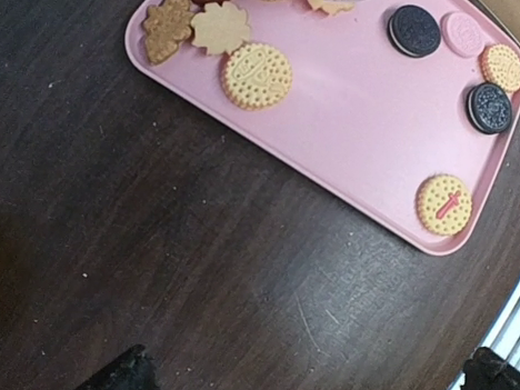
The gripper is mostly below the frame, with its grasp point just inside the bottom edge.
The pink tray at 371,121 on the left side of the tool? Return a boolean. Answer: False
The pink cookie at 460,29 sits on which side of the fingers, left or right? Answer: Right
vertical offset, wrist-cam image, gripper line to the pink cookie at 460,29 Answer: Up 8.8 cm
